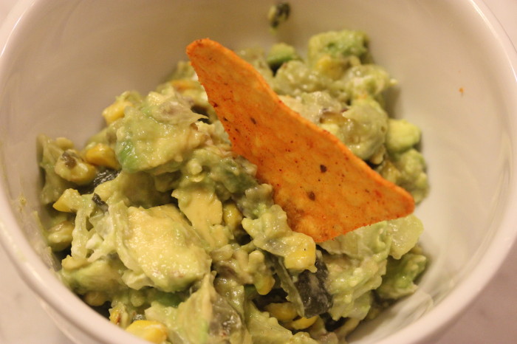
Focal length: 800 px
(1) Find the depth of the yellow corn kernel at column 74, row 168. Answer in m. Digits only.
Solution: 0.184
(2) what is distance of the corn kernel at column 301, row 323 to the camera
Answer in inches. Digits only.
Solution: 6.8
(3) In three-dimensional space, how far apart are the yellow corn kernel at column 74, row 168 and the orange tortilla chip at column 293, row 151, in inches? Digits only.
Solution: 2.1
